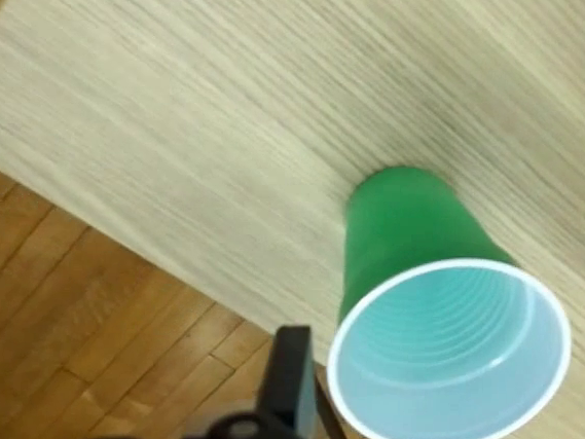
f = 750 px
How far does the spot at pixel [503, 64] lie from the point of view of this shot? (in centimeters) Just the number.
34.2
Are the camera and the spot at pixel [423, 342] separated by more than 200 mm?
Yep
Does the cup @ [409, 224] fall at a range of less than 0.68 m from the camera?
Yep
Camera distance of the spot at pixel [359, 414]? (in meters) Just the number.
0.286
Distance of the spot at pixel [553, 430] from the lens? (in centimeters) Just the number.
45.3
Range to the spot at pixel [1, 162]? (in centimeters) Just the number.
36.1
